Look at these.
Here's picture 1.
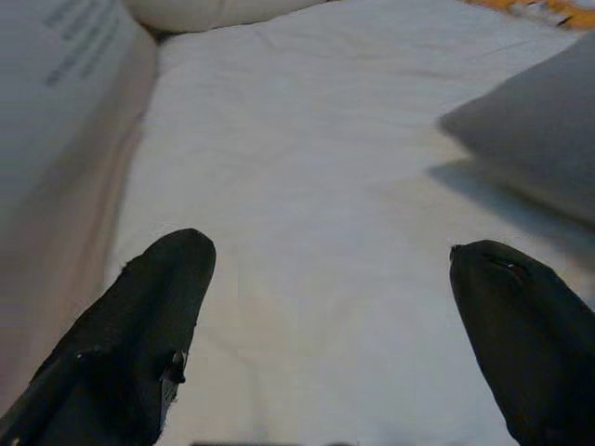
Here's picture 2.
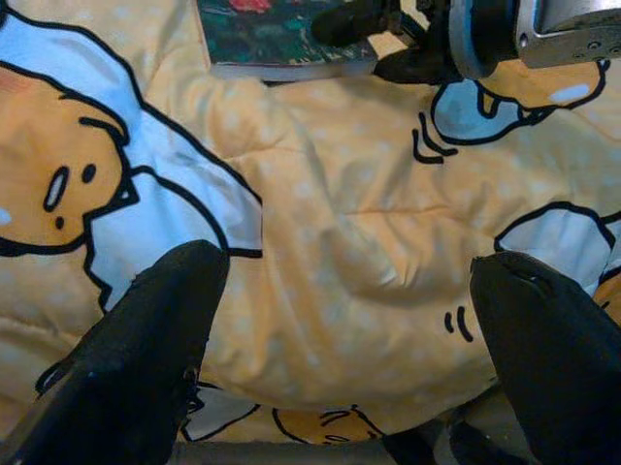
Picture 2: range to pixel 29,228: 245 mm
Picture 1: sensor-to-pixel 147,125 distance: 582 mm
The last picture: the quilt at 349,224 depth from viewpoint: 257 mm
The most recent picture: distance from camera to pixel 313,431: 505 mm
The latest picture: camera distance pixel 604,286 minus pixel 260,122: 65 mm
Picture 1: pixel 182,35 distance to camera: 915 mm
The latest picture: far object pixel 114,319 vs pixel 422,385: Pixel 422,385
